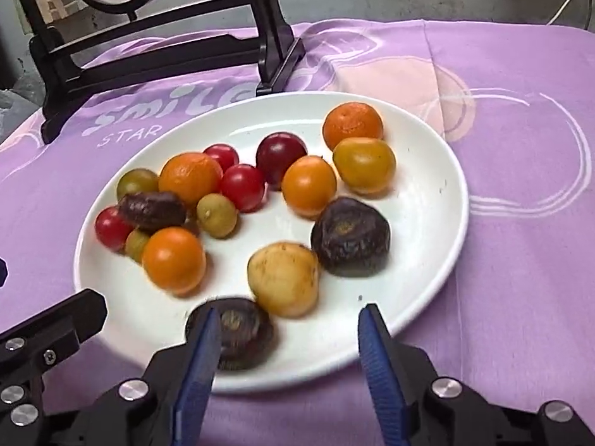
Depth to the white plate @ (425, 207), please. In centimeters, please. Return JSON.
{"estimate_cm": 23.1}
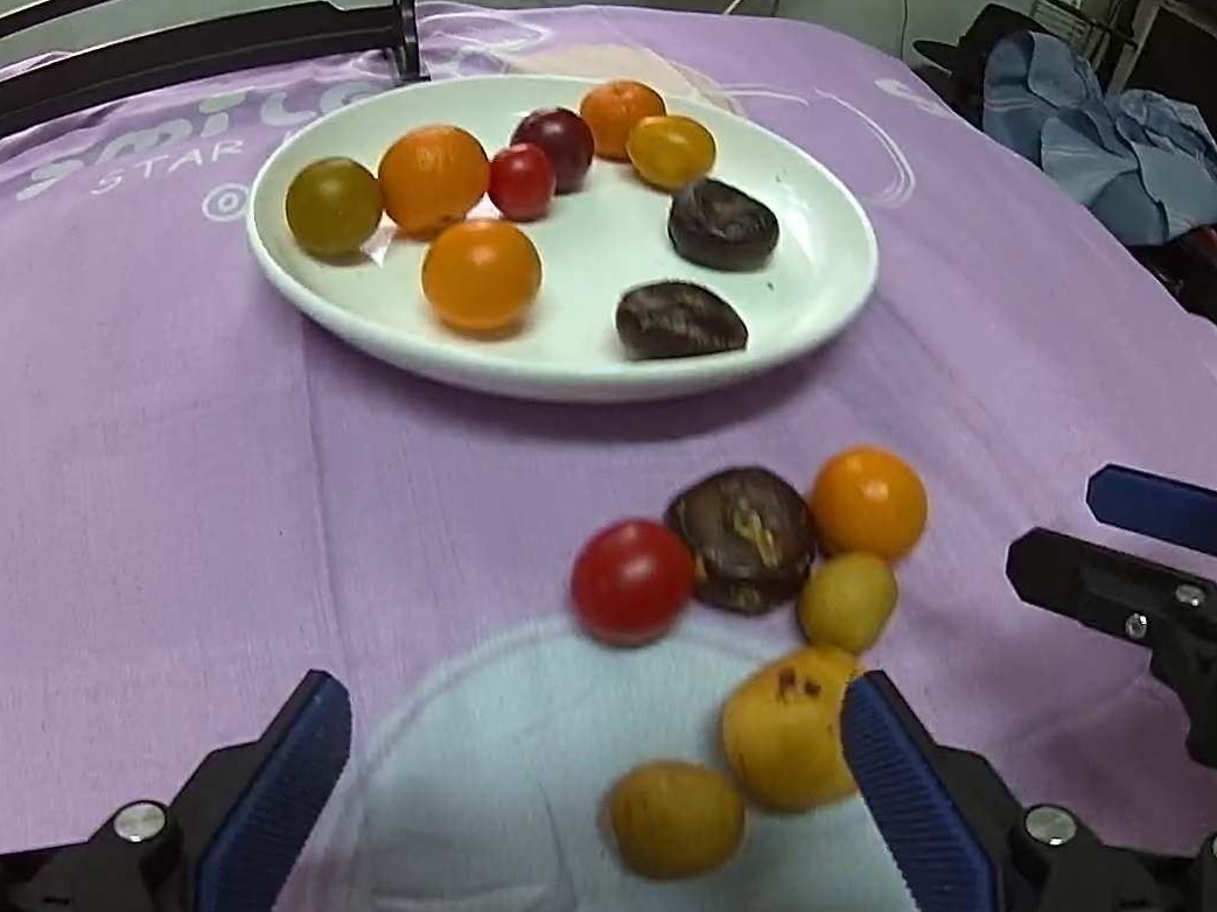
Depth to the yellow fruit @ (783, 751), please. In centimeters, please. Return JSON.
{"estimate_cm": 14.0}
